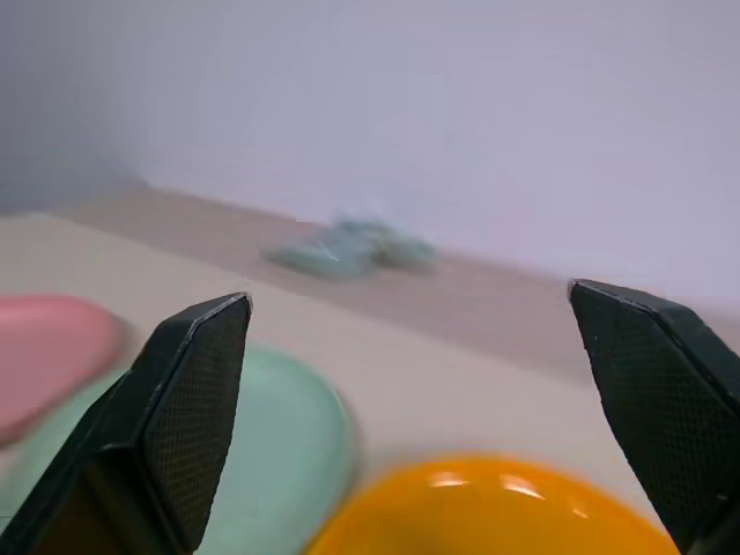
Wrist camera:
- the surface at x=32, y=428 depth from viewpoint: 28.6 cm.
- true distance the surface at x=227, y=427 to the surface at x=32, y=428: 28.2 cm.
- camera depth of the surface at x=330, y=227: 59.7 cm.
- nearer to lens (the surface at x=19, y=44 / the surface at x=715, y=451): The surface at x=715, y=451.
